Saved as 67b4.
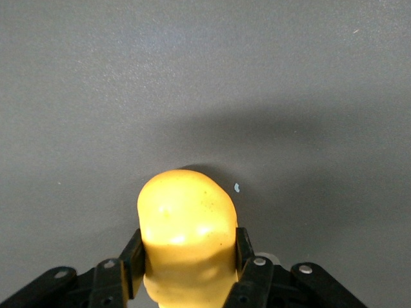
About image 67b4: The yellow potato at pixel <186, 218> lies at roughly 131mm from the camera.
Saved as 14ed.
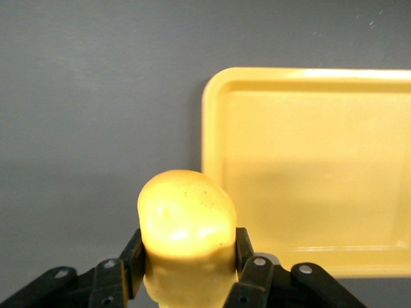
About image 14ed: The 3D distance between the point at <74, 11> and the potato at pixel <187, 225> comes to 298mm.
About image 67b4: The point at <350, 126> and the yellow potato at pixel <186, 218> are 121mm apart.
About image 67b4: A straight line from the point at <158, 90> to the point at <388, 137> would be 154mm long.
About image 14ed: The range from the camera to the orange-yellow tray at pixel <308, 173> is 327mm.
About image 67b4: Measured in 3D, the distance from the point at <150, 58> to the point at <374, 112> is 147mm.
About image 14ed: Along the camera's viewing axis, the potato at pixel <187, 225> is 123mm out.
